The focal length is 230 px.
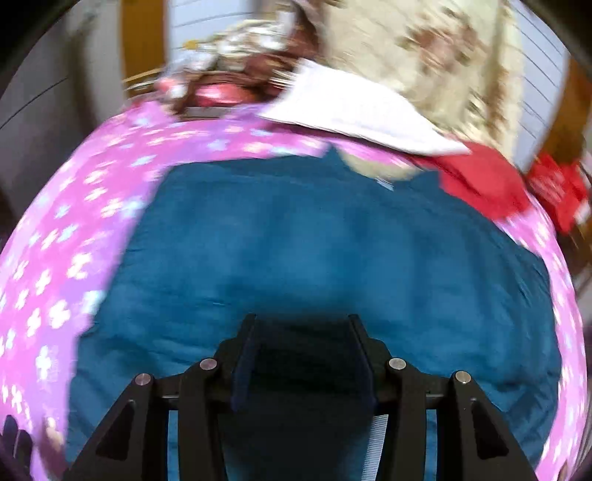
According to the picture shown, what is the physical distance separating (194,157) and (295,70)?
0.461 meters

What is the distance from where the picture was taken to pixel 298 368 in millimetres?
121

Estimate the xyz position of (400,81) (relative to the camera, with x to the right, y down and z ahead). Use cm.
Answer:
(34.0, -58.2, 51.3)

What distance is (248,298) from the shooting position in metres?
0.143

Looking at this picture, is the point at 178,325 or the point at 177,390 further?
the point at 178,325

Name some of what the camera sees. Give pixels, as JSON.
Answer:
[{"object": "sheet", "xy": [56, 259]}, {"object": "jacket", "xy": [315, 241]}]

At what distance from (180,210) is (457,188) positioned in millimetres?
449

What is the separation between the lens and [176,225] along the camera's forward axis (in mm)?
165

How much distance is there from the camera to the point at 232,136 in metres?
0.374

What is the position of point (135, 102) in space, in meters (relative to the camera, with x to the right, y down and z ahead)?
(-0.533, -0.519, 0.470)

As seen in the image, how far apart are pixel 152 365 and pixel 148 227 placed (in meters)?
0.113

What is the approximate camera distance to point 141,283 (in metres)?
0.140

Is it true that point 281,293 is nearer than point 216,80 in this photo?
Yes

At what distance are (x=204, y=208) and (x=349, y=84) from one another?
508mm

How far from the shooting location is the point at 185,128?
405 mm

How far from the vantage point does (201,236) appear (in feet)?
0.530

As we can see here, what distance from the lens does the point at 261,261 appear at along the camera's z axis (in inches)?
6.11

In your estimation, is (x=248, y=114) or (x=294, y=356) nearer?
(x=294, y=356)
